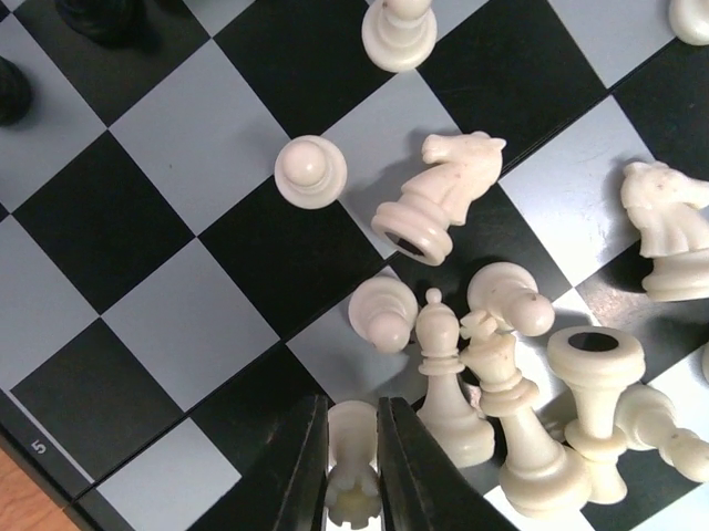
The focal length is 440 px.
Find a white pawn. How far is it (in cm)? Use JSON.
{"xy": [311, 166], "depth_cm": 7.6}
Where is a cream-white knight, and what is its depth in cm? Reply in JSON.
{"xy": [663, 201], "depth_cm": 9.2}
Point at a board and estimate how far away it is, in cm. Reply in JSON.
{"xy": [173, 299], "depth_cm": 10.4}
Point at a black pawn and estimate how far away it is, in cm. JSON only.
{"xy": [104, 21], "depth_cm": 9.0}
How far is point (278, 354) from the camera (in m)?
0.106
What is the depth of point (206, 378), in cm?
10.7
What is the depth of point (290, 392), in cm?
10.7
